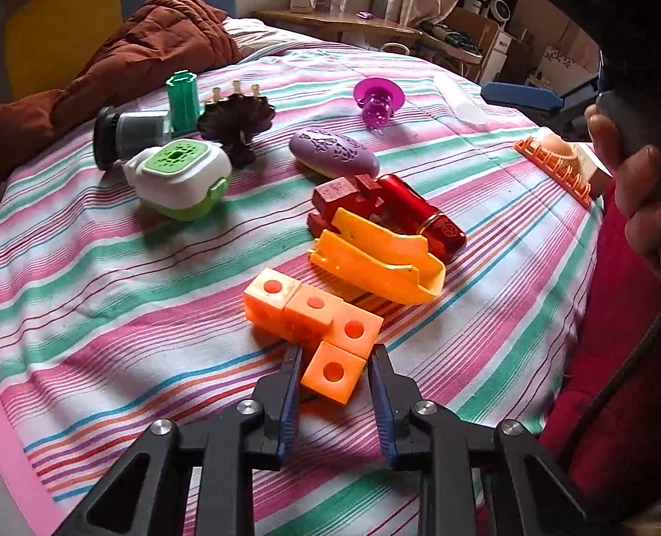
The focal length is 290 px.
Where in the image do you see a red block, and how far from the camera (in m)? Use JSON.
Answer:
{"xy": [337, 196], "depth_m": 0.154}

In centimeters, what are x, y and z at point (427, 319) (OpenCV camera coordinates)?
(5.3, 2.8, 15.0)

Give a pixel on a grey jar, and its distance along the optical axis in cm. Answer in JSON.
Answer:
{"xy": [124, 135], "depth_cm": 17.1}

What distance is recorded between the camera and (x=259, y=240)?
0.167 meters

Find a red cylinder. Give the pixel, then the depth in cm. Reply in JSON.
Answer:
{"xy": [426, 215], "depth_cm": 16.5}

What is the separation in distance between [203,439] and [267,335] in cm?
7.1

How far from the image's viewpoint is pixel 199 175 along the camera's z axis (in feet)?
0.471

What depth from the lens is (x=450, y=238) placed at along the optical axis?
159 mm

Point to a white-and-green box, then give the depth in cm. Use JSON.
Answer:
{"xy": [179, 173], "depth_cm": 13.7}

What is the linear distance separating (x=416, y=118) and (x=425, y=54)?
59.01 inches

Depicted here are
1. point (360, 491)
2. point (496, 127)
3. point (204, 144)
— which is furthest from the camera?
point (496, 127)

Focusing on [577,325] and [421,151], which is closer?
[577,325]

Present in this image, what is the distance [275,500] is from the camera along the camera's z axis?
0.087m

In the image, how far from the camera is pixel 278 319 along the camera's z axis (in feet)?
0.399

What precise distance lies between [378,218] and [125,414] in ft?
0.609

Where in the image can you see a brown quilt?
(149, 50)

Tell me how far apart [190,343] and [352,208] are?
0.369 ft

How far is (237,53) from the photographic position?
0.385m

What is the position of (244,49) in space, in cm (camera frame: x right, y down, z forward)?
(-16.2, -41.3, 41.2)

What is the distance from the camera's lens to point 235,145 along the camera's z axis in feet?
0.650

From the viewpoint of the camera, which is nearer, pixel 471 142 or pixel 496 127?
pixel 471 142

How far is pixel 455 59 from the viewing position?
4.161 feet

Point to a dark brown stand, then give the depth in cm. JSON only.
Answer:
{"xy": [238, 124], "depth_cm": 19.4}
